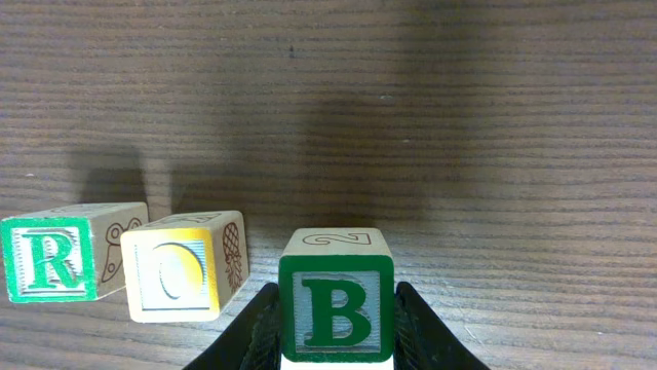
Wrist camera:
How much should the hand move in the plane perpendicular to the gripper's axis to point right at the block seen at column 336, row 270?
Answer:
0.2 centimetres to the right; 1.7 centimetres up
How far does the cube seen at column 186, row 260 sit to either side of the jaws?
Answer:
4.4 centimetres to the left
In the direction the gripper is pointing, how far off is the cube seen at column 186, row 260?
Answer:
1.0 centimetres
